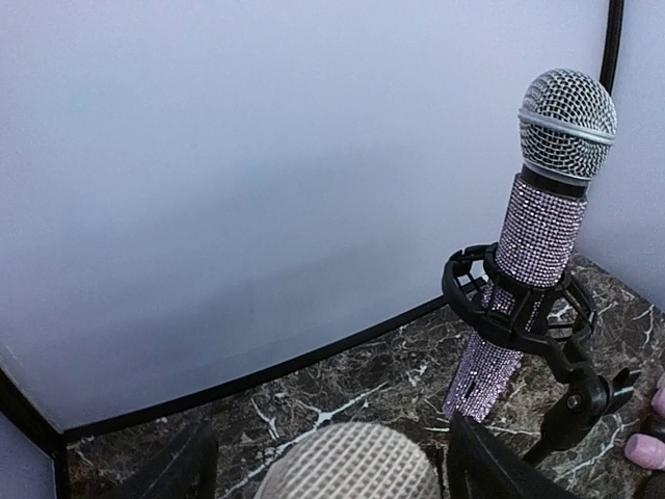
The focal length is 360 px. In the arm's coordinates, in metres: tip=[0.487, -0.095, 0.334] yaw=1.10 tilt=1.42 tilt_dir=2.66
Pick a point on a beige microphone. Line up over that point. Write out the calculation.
Beige microphone: at (347, 460)
Where the gripper would land: below the image
Error right in the image: about 0.003 m
Error up in the image: about -0.014 m, ignoring height (the point only appears above the landing spot because of the viewpoint)
Image right, in the arm's axes = (cos(yaw), sin(yaw)) = (cos(1.10), sin(1.10)) = (0.454, 0.891)
Image up, in the arm's axes = (-sin(yaw), cos(yaw)) = (-0.891, 0.454)
Move = error right * image right + error up * image up = 0.003 * (0.454, 0.891) + (-0.014) * (-0.891, 0.454) = (0.014, -0.004) m
Goal = tip + move = (0.487, -0.095) + (0.014, -0.004) = (0.501, -0.099) m
Length of the move = sqrt(0.014^2 + (-0.004)^2) = 0.015 m
Already lined up (within 0.02 m)? 0.015 < 0.02, so yes
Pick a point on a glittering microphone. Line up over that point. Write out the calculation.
Glittering microphone: at (566, 113)
Where the gripper would land: below the image
Error right in the image: about 0.101 m
Error up in the image: about 0.083 m
Image right, in the arm's axes = (cos(yaw), sin(yaw)) = (cos(1.10), sin(1.10)) = (0.454, 0.891)
Image up, in the arm's axes = (-sin(yaw), cos(yaw)) = (-0.891, 0.454)
Move = error right * image right + error up * image up = 0.101 * (0.454, 0.891) + 0.083 * (-0.891, 0.454) = (-0.028, 0.128) m
Goal = tip + move = (0.487, -0.095) + (-0.028, 0.128) = (0.459, 0.033) m
Length of the move = sqrt((-0.028)^2 + 0.128^2) = 0.131 m
Already lined up (within 0.02 m)? 0.131 >= 0.02, so no
